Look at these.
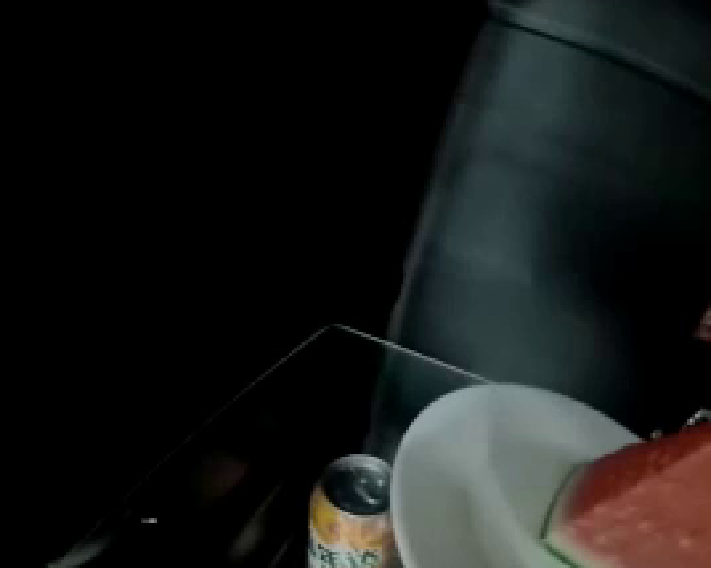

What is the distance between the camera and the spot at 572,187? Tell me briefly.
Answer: Around 0.237 m.
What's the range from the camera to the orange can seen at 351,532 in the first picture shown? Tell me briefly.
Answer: 0.235 m from the camera.
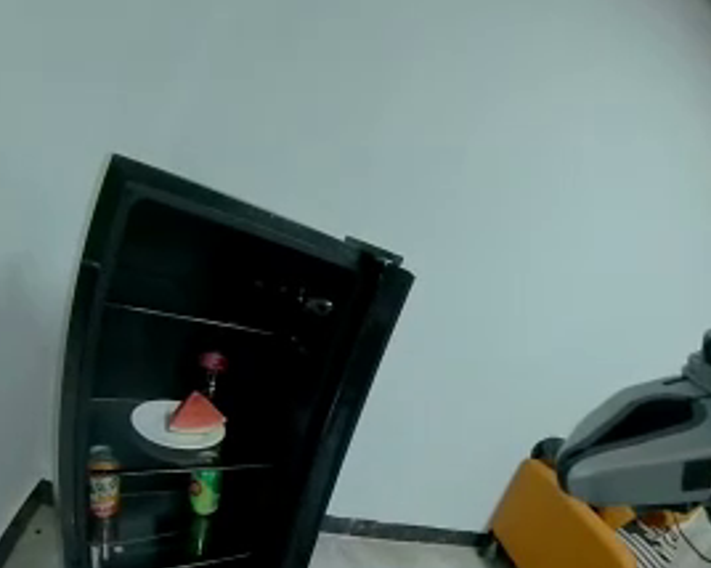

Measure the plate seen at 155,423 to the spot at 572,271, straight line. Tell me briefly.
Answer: Approximately 1.219 m.
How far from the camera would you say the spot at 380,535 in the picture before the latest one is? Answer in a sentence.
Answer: It's 0.235 m away.
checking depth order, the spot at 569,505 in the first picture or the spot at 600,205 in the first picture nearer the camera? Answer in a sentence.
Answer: The spot at 569,505 in the first picture is the nearer one.
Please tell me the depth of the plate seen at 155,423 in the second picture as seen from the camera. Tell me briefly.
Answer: 0.656 m from the camera.
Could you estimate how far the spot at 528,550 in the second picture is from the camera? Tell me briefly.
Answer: About 1.177 m from the camera.
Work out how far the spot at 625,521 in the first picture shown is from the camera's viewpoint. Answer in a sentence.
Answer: Its depth is about 0.087 m.
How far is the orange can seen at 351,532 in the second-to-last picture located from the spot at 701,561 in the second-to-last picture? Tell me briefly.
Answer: roughly 0.214 m
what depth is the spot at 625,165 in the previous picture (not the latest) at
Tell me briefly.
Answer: About 0.218 m from the camera.
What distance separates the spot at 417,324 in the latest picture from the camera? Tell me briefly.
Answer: Maybe 1.242 m.
